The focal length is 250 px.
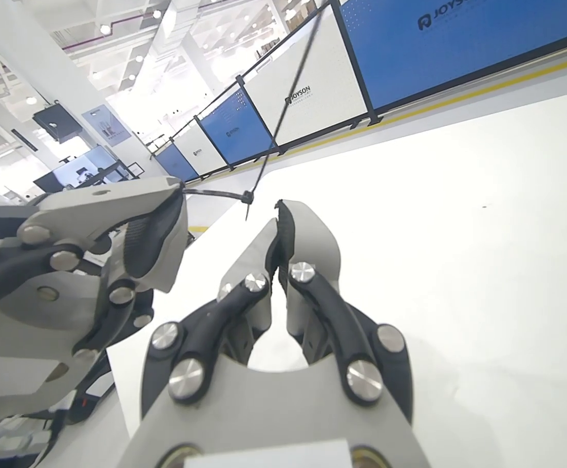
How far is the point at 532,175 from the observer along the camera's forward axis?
0.228 m

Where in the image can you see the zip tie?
[288, 96]

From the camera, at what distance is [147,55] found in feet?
17.855

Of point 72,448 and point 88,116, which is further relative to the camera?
point 88,116

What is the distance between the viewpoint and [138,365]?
0.336m

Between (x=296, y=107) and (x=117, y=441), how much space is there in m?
2.945

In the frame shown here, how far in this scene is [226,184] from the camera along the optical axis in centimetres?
335.1

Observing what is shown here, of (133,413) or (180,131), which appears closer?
(133,413)

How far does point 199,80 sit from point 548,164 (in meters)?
7.171

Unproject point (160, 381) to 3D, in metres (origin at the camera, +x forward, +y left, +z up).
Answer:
(0.069, 0.035, -0.043)

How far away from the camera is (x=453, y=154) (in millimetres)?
314

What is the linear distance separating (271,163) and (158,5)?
578.2cm

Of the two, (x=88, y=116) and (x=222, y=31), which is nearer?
(x=88, y=116)

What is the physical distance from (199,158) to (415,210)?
4.539m

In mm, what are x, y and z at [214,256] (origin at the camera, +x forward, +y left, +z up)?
(473, 137, -42)

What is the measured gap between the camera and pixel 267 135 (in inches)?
118.34

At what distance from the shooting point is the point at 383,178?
35.9 cm

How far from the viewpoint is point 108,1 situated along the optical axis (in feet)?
14.925
